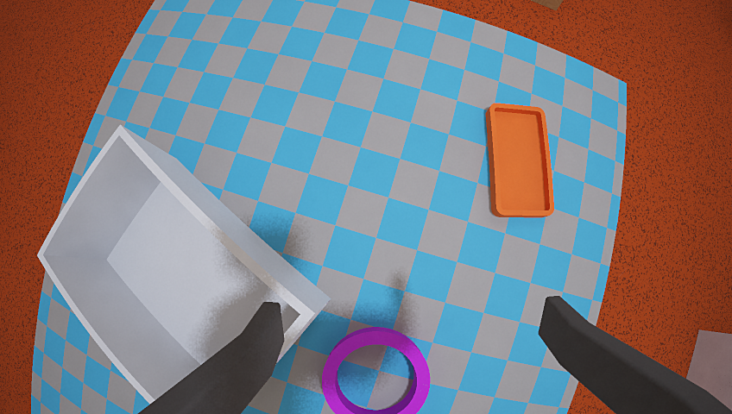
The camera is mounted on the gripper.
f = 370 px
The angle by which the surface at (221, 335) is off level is 0°.
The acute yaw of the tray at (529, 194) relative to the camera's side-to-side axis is 89°.
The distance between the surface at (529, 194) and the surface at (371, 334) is 21.4 centimetres.
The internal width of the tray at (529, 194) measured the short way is 5.6 centimetres.
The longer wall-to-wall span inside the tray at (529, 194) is 11.0 centimetres.
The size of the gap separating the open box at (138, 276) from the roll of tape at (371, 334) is 3.2 centimetres.
